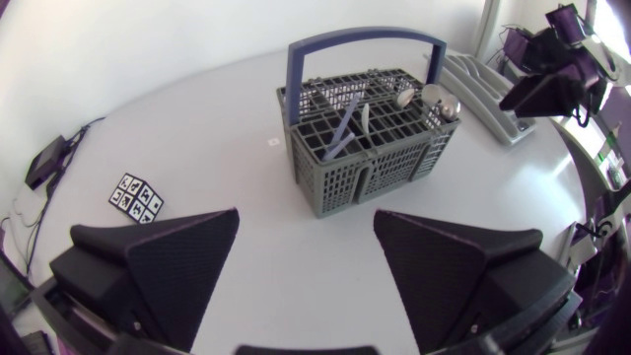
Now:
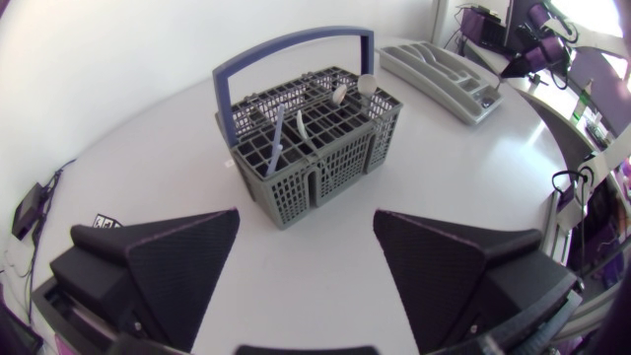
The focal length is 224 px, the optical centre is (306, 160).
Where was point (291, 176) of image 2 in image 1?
[346, 166]
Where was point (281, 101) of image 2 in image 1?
[345, 90]
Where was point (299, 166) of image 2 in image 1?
[357, 158]
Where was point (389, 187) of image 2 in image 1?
[427, 193]
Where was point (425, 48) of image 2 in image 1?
[470, 62]
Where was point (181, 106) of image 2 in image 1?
[225, 79]
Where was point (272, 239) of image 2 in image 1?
[310, 225]
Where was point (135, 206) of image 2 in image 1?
[166, 172]
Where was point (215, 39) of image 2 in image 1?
[267, 19]
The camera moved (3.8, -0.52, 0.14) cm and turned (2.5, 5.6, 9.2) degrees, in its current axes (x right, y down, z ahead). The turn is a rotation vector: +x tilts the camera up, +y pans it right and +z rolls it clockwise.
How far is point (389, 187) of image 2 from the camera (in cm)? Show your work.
Same point in image 1: (427, 193)
Lens distortion: too large to triangulate
Estimated depth ≈ 33.3 cm
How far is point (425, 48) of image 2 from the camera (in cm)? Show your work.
Same point in image 1: (470, 62)
Lens distortion: too large to triangulate
Estimated depth ≈ 61.4 cm
